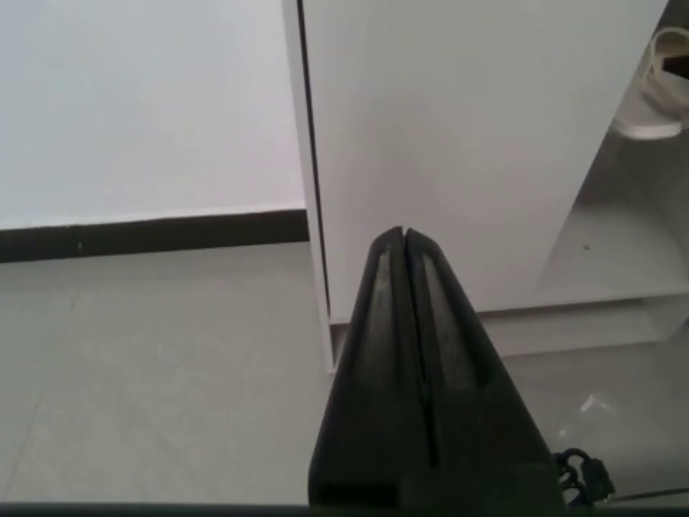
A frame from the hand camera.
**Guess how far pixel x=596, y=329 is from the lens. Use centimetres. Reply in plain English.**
Pixel x=596, y=329 sits 66.8 centimetres from the camera.

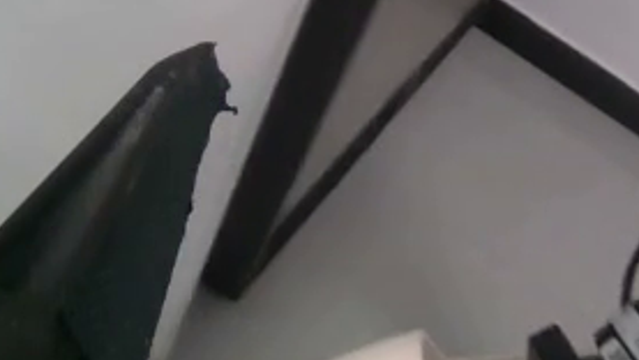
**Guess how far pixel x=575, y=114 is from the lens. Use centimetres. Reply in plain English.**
Pixel x=575, y=114 sits 124.8 centimetres from the camera.

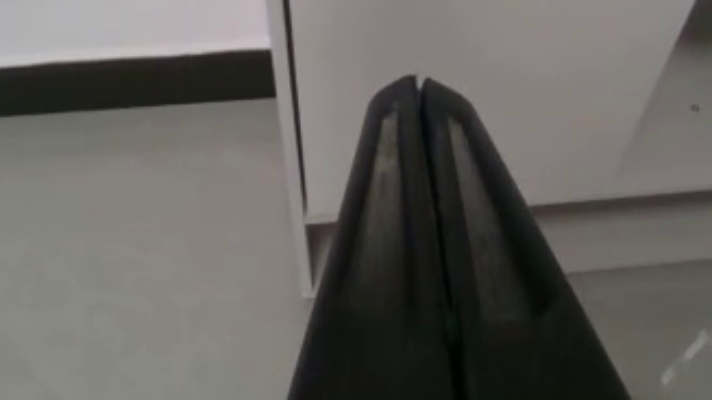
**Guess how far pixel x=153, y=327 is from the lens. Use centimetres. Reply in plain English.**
Pixel x=153, y=327 sits 64.3 centimetres from the camera.

